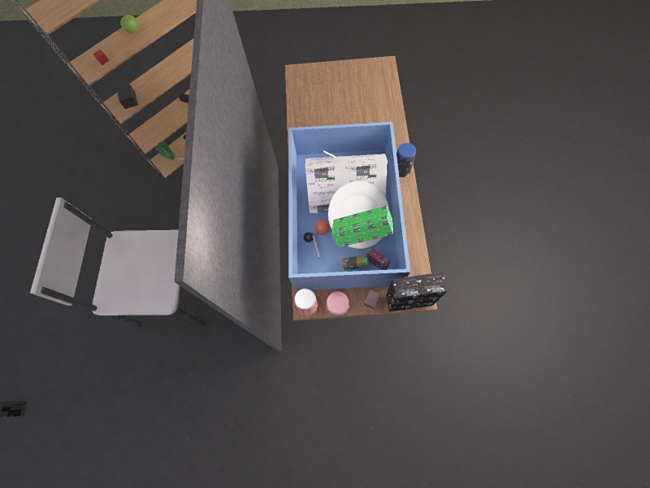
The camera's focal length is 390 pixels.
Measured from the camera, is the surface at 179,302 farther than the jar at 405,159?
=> Yes
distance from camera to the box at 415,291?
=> About 1.22 m
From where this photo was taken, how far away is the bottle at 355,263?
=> About 1.42 m
